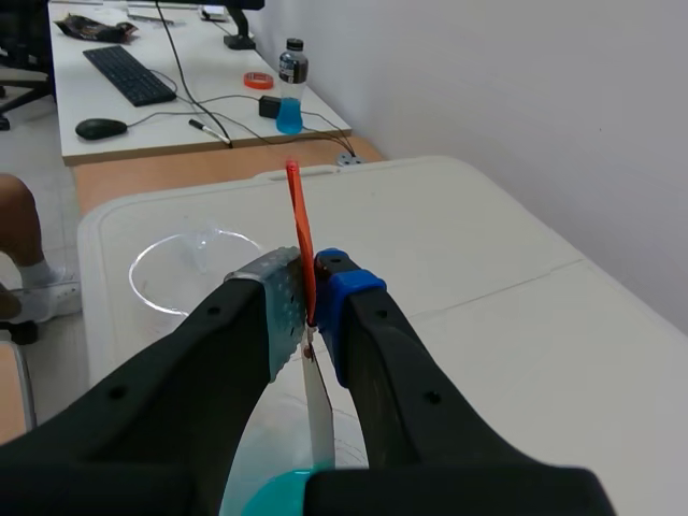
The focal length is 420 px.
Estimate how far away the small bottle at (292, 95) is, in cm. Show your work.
Physical size ≈ 22.4 cm
Endpoints: (290, 134), (295, 39)
Size in pixels = √((295 - 290)² + (134 - 39)²) = 95 px
Distance from the camera = focal length · physical size / size in pixels = 420 · 22.4 / 95 = 99.0 cm
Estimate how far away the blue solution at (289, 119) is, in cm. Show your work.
Physical size ≈ 8.7 cm
Endpoints: (289, 98), (289, 133)
Size in pixels = 133 - 98 = 35 px
Distance from the camera = focal length · physical size / size in pixels = 420 · 8.7 / 35 = 104.4 cm
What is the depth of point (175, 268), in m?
0.33
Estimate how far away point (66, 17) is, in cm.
138.9
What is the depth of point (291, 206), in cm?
50.6
